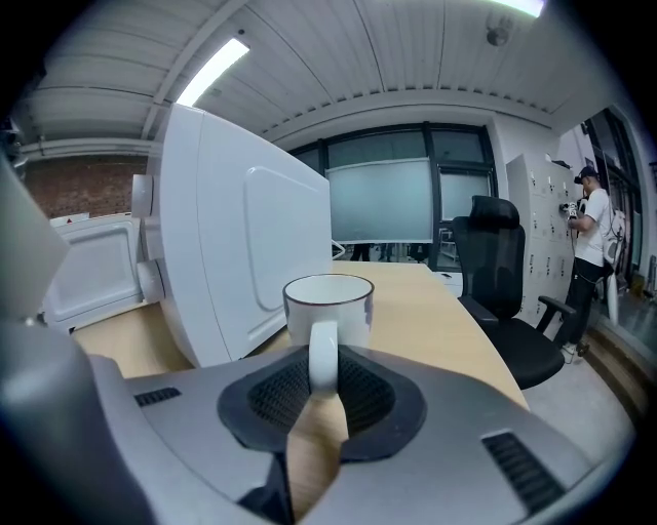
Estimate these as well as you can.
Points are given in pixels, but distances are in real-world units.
The spot at (400, 229) and the spot at (434, 182) sit about 2.8 ft from each other.
Relative to the spot at (434, 182), the spot at (366, 182) is further back by 1.4 ft.
The camera sees the spot at (400, 229) at a depth of 7.2 ft.
The Euclidean distance from the spot at (352, 227) to the spot at (321, 157) measures 4.4 ft.
The spot at (465, 254) lies at roughly 2.3 ft from the camera.
The distance between the camera and the spot at (260, 128) comes out to 6.8 ft.
